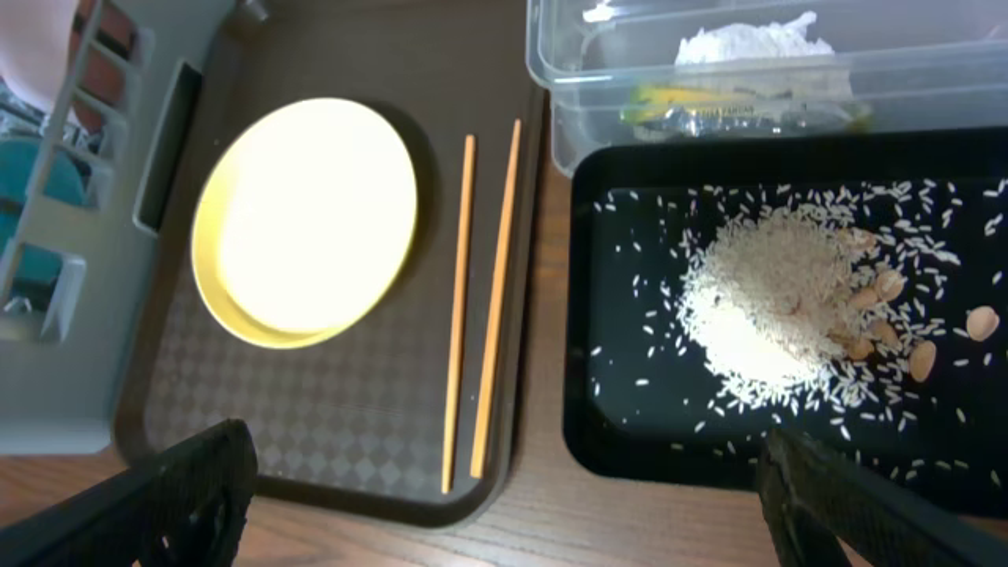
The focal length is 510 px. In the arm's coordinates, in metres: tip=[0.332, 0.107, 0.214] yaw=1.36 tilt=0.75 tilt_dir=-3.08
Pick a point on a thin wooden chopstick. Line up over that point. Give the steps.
Thin wooden chopstick: pixel (489, 377)
Going straight down, the gripper lands at: (593, 446)
Error right in the picture ≈ -0.062 m
Error up in the picture ≈ 0.041 m
Picture right, in the arm's axes = (cos(yaw), sin(yaw)) = (cos(1.36), sin(1.36)) = (0.209, 0.978)
Picture up, in the arm's axes = (-sin(yaw), cos(yaw)) = (-0.978, 0.209)
Move = error right × picture right + error up × picture up = -0.062 × (0.209, 0.978) + 0.041 × (-0.978, 0.209) = (-0.053, -0.052) m
Target = tip + move = (0.332, 0.107) + (-0.053, -0.052) = (0.279, 0.055) m
Distance to move = √((-0.053)² + (-0.052)²) = 0.074 m
Lined up to begin with (within 0.02 m)? 0.074 ≥ 0.02, so no
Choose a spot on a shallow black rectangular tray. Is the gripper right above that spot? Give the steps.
Shallow black rectangular tray: pixel (627, 419)
Going straight down, the gripper lands at: (593, 446)
Error right in the picture ≈ 0.020 m
Error up in the picture ≈ 0.015 m
Picture right, in the arm's axes = (cos(yaw), sin(yaw)) = (cos(1.36), sin(1.36)) = (0.209, 0.978)
Picture up, in the arm's axes = (-sin(yaw), cos(yaw)) = (-0.978, 0.209)
Move = error right × picture right + error up × picture up = 0.020 × (0.209, 0.978) + 0.015 × (-0.978, 0.209) = (-0.010, 0.023) m
Target = tip + move = (0.332, 0.107) + (-0.010, 0.023) = (0.322, 0.130) m
Distance to move = √((-0.010)² + 0.023²) = 0.025 m
Lined up (within 0.02 m)? 0.025 ≥ 0.02, so no
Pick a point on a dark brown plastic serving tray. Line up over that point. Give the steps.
Dark brown plastic serving tray: pixel (337, 402)
Going straight down, the gripper lands at: (593, 446)
Error right in the picture ≈ -0.169 m
Error up in the picture ≈ 0.027 m
Picture right, in the arm's axes = (cos(yaw), sin(yaw)) = (cos(1.36), sin(1.36)) = (0.209, 0.978)
Picture up, in the arm's axes = (-sin(yaw), cos(yaw)) = (-0.978, 0.209)
Move = error right × picture right + error up × picture up = -0.169 × (0.209, 0.978) + 0.027 × (-0.978, 0.209) = (-0.062, -0.160) m
Target = tip + move = (0.332, 0.107) + (-0.062, -0.160) = (0.270, -0.053) m
Distance to move = √((-0.062)² + (-0.160)²) = 0.172 m
Lined up to begin with (within 0.02 m)? 0.172 ≥ 0.02, so no
